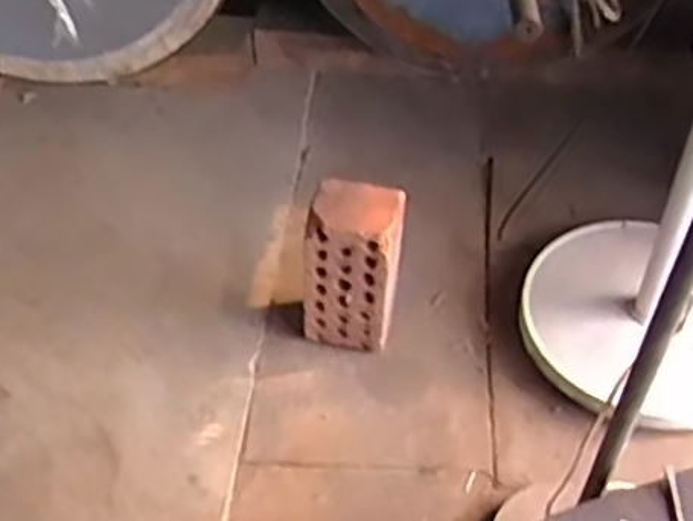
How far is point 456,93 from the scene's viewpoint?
1364 millimetres

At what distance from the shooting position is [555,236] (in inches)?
48.16

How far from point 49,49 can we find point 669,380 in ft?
3.228

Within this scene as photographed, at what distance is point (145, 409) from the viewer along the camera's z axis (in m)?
1.095

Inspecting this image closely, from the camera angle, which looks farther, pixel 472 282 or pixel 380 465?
pixel 472 282

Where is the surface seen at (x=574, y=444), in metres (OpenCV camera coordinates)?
(0.268, 0.215, 1.056)

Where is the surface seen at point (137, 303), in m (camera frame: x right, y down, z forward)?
(-0.277, 0.058, 1.199)

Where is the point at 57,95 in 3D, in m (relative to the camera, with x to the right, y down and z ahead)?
(-0.463, -0.265, 1.449)

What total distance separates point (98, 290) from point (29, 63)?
15.01 inches

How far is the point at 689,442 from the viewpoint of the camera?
3.467 ft

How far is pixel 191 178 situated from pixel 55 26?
0.293m

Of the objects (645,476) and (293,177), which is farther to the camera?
(293,177)

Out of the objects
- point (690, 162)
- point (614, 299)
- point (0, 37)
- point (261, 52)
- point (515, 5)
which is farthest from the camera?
point (261, 52)

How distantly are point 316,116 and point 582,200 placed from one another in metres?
0.448

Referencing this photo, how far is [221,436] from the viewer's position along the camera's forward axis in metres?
1.068

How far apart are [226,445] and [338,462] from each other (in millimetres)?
134

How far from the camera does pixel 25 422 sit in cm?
107.1

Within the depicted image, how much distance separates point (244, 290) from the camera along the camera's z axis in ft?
4.190

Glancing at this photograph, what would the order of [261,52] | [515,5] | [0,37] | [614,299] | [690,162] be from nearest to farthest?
[515,5]
[690,162]
[614,299]
[0,37]
[261,52]

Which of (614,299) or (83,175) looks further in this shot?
(83,175)

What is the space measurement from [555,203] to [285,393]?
454mm

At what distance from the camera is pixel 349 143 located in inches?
57.59

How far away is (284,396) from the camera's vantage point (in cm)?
110.6
